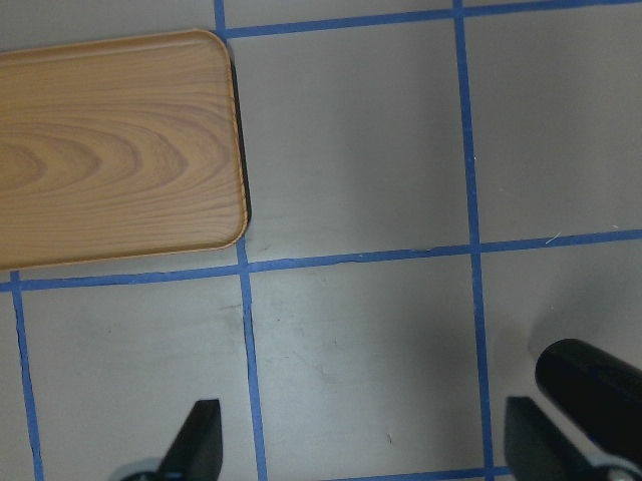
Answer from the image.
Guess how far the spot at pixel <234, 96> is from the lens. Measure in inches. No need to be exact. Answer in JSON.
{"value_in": 19}
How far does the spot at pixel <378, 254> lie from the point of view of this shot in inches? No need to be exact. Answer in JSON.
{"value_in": 19}
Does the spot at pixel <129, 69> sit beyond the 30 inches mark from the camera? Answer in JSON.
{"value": false}
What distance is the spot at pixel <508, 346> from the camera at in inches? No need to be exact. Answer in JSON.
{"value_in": 19}
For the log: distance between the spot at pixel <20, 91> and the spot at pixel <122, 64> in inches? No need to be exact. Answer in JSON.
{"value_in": 4}
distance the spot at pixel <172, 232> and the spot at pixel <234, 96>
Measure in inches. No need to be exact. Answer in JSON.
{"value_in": 6}
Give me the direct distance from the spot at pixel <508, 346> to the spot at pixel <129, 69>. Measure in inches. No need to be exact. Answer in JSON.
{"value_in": 19}
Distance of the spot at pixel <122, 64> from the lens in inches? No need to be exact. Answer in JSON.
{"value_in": 19}
